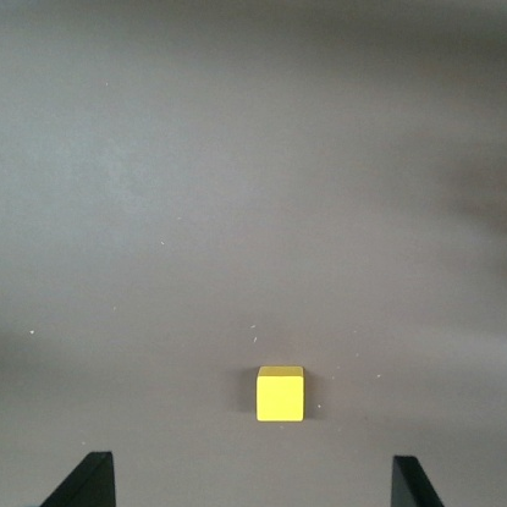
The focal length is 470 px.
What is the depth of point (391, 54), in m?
0.516
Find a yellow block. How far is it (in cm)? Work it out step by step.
Pixel: (279, 384)
Endpoints: (280, 367), (280, 420)
Apparent size = 420 - 367 = 53 px
Real size: about 5.7 cm
Distance = focal length * real size / apparent size = 470 * 5.7 / 53 = 50.5 cm
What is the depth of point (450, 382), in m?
0.545
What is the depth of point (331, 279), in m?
0.541
